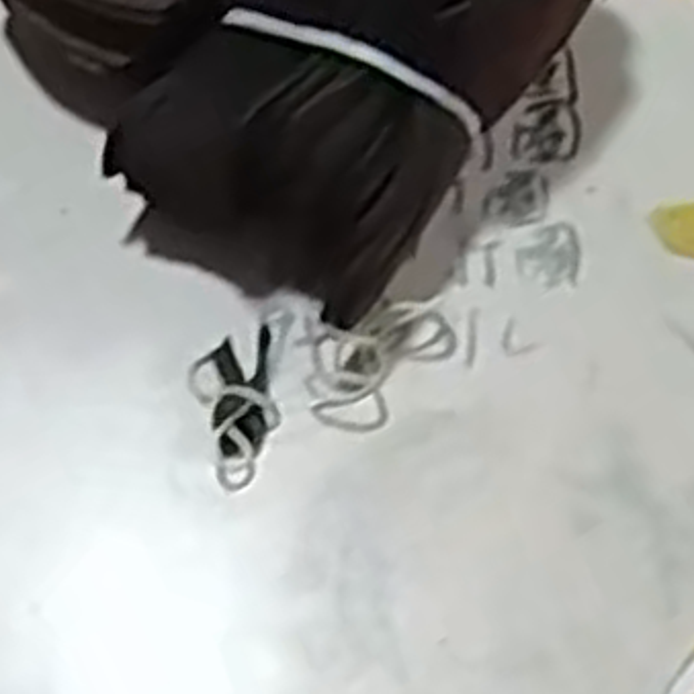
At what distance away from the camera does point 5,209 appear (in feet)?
1.513

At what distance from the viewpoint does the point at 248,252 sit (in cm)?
44.1

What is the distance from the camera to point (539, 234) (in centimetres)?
45.7

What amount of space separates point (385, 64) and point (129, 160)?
0.083 meters

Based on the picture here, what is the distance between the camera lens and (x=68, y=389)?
1.392ft

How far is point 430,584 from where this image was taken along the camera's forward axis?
395 millimetres

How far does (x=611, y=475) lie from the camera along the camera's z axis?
41.3 cm

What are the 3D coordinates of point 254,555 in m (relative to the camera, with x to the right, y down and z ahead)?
(-0.026, 0.058, 0.400)

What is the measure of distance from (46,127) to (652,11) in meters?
0.216

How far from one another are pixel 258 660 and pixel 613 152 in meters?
0.204

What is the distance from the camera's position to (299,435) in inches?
16.45

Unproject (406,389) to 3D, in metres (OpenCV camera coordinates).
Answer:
(0.018, 0.013, 0.426)

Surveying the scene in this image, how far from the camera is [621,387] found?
16.84 inches

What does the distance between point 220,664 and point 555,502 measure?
0.104 m

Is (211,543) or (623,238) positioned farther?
(623,238)

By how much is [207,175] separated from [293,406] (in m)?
0.075

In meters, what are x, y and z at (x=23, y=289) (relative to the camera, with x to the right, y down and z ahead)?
(-0.101, -0.018, 0.446)

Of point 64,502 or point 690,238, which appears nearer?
point 64,502

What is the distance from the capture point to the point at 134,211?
0.459m

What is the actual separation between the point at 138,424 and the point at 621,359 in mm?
146

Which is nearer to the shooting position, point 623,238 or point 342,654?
point 342,654
